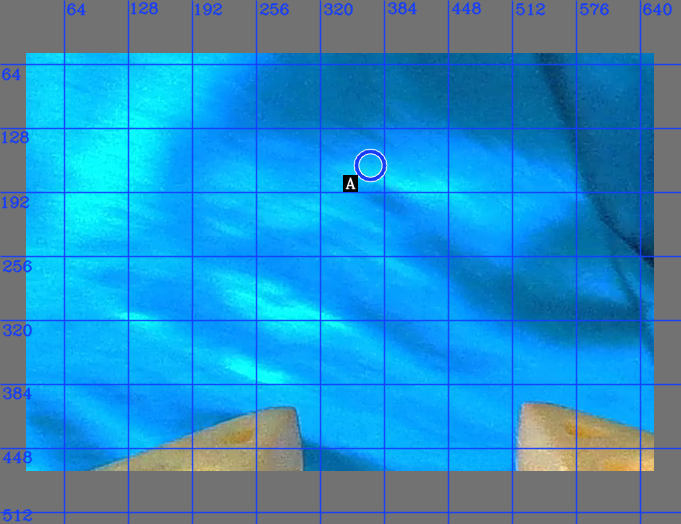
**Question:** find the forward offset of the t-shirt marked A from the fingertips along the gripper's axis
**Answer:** 0.041 metres

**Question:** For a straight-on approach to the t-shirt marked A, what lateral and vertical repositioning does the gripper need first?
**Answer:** left by 0.008 metres, up by 0.033 metres

